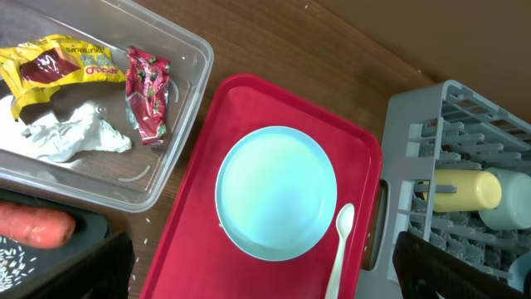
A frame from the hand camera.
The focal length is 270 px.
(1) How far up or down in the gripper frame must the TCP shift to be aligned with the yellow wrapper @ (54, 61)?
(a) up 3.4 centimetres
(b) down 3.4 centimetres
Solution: a
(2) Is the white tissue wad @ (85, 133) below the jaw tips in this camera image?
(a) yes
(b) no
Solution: b
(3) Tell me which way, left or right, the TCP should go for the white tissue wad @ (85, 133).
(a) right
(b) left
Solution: b
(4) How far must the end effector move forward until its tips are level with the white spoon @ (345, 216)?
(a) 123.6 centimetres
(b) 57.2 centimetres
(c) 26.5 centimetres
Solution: c
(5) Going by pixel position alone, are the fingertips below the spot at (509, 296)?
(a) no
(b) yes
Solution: a
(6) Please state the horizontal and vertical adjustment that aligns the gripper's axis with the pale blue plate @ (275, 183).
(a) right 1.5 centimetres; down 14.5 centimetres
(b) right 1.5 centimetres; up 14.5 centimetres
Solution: a
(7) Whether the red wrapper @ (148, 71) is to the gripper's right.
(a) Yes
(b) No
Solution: b
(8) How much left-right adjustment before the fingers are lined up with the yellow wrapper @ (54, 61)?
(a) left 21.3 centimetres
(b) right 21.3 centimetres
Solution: a
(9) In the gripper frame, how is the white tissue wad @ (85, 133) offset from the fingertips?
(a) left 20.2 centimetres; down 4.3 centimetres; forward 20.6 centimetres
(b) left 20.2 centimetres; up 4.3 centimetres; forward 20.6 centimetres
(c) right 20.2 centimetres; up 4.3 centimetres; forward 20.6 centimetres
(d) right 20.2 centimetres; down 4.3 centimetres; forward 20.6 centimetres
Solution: a
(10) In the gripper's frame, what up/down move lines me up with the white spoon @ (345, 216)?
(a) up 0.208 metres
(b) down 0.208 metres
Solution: b
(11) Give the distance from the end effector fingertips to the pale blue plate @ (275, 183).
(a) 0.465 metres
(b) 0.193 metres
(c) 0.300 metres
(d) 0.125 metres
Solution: c
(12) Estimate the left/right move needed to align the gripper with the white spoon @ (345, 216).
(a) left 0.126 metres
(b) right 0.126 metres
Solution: b
